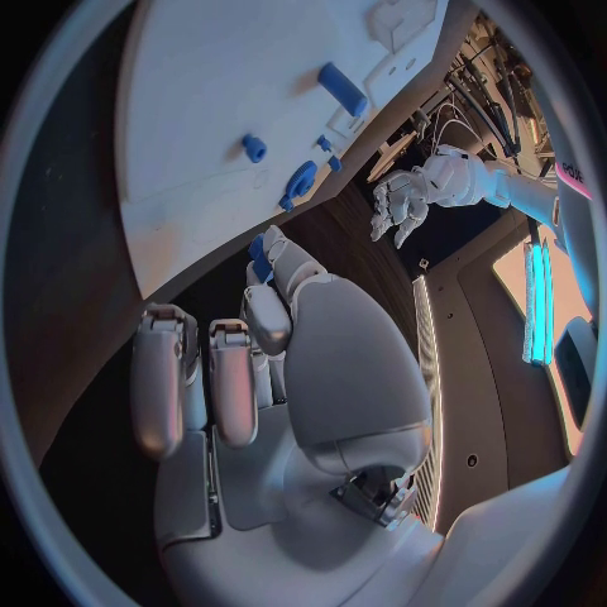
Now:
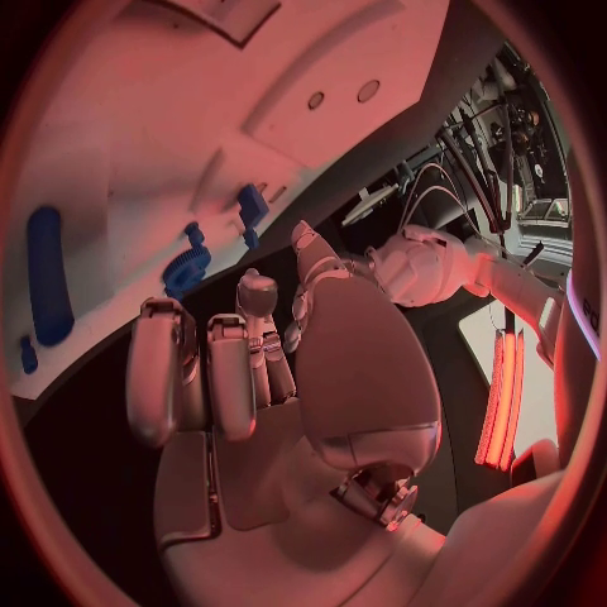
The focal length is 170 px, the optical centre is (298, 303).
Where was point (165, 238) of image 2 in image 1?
[308, 142]
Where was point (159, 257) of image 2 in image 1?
[297, 159]
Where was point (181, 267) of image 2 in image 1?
[304, 173]
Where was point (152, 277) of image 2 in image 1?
[283, 180]
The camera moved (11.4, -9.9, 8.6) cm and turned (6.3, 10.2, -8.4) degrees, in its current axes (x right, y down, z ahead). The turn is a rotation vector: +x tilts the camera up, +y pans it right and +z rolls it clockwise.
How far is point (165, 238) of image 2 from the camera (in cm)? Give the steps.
In image 1: (308, 142)
Lens distortion: too large to triangulate
Depth ≈ 11.3 cm
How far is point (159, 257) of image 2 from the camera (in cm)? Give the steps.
In image 1: (297, 159)
Lens distortion: too large to triangulate
Depth ≈ 12.8 cm
